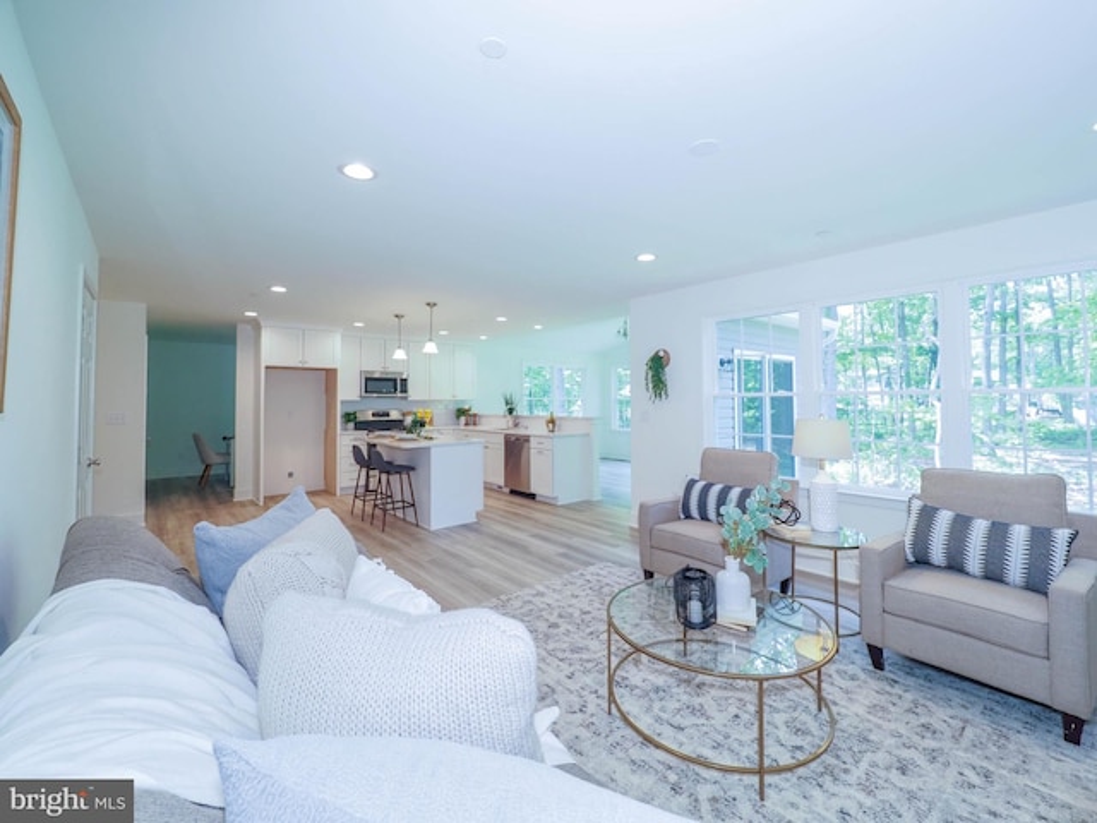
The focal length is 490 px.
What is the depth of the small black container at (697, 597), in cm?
209.8
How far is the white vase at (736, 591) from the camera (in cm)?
216.2
